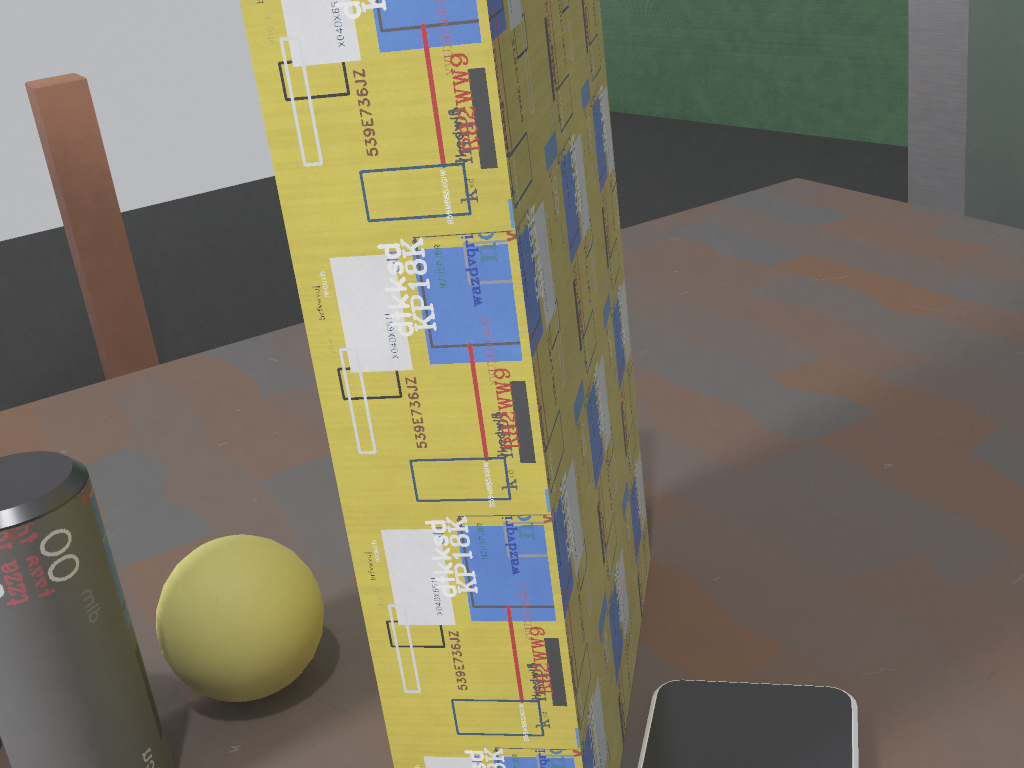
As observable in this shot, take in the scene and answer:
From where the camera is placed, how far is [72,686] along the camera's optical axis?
42.0 centimetres

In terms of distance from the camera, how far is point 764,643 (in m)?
0.504

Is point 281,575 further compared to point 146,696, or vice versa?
point 281,575

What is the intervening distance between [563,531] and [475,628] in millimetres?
38

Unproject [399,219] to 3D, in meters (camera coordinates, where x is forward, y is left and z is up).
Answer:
(0.308, 0.028, 0.041)

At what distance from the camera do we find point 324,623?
1.826ft

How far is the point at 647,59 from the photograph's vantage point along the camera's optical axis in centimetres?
505.1

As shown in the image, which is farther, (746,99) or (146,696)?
(746,99)

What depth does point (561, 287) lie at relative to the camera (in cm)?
36.5

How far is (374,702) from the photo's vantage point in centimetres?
50.0

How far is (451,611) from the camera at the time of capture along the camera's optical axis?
354mm

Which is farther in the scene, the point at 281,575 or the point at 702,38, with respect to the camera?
the point at 702,38

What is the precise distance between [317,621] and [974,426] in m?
0.361

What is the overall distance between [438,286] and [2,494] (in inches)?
7.26

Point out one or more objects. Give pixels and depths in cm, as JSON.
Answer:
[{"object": "ball", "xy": [239, 618], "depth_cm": 47.5}]

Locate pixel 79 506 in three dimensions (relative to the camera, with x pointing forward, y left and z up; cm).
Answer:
(41.1, 14.3, -4.0)

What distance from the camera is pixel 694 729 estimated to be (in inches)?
17.69

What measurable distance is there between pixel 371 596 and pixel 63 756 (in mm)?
149
